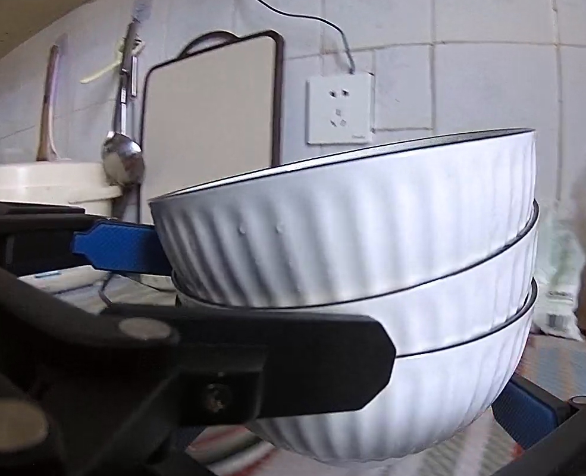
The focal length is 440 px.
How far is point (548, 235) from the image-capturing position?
17.36 inches

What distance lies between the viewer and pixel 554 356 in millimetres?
356

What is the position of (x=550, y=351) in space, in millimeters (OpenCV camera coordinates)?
(244, 107, 367)

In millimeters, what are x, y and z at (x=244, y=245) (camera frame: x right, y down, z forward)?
(-9, 1, 86)

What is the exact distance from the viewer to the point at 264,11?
0.610 m

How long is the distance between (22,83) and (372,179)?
1.226m

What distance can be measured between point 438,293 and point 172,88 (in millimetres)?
693

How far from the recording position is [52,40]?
890mm

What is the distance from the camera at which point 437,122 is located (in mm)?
516

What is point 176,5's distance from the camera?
0.691 metres

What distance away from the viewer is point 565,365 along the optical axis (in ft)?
1.099

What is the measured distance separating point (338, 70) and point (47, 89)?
713 millimetres

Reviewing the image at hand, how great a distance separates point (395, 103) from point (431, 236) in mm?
498

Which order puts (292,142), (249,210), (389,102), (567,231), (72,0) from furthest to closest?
(72,0), (292,142), (389,102), (567,231), (249,210)

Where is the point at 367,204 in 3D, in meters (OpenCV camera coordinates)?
(0.013, -0.006, 0.078)

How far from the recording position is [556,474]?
55 millimetres

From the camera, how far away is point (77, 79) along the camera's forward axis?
0.843m

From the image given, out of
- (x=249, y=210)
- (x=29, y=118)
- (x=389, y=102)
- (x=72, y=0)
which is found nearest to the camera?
(x=249, y=210)

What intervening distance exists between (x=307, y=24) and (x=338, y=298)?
1.922ft

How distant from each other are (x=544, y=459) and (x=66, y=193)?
27.25 inches

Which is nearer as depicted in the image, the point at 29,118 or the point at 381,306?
the point at 381,306

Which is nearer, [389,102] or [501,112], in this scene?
[501,112]

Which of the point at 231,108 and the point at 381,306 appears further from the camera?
the point at 231,108
